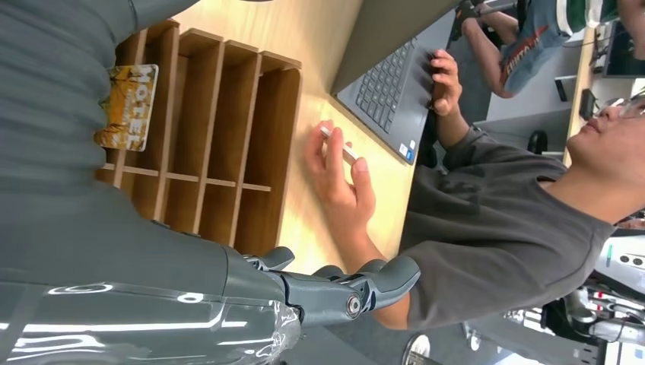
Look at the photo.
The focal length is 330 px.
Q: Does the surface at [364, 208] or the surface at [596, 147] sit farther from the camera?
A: surface at [596, 147]
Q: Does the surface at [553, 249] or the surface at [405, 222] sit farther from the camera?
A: surface at [405, 222]
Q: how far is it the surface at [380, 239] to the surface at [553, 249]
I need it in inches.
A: 11.0
